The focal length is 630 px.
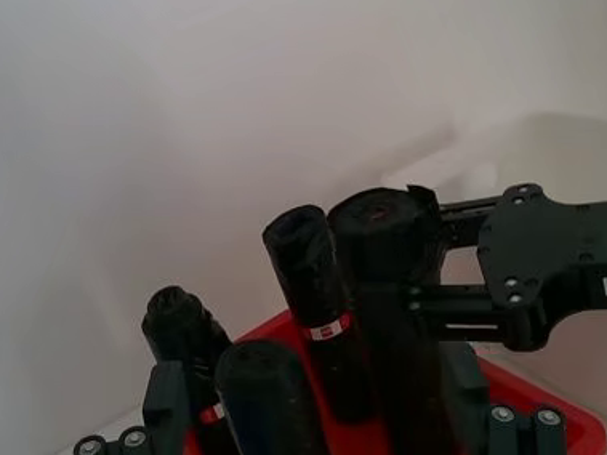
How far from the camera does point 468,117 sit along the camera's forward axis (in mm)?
664

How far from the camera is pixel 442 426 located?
1.125 ft

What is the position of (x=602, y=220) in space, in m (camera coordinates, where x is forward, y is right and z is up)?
(0.263, 0.123, 0.003)

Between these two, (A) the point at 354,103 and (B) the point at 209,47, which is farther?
(A) the point at 354,103

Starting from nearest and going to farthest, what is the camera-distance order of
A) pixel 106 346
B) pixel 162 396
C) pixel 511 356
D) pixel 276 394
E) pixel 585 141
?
1. pixel 162 396
2. pixel 276 394
3. pixel 511 356
4. pixel 106 346
5. pixel 585 141

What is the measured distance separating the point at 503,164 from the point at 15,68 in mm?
434

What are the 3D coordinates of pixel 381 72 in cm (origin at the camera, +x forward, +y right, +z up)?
(59.5, 7.5, 14.8)

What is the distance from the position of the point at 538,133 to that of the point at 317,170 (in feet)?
0.697

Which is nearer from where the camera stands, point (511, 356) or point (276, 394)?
point (276, 394)

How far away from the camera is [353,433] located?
0.462 meters

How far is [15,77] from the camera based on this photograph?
0.437m

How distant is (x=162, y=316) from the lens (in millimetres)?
360

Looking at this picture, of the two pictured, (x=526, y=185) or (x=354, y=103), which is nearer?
(x=526, y=185)

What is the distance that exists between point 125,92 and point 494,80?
0.395 meters

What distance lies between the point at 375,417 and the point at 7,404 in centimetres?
28.2

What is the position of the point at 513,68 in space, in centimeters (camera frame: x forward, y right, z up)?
(67.8, 22.8, 17.4)

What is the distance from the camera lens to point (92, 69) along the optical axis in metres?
0.462

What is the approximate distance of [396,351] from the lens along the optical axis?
0.318 metres

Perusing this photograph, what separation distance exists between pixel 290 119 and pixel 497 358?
25.9 centimetres

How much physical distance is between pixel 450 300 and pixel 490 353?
25.1 centimetres

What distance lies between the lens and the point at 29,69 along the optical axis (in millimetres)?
440

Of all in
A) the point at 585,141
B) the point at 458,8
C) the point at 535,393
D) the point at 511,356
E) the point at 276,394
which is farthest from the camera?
the point at 458,8

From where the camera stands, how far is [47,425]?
51.6cm
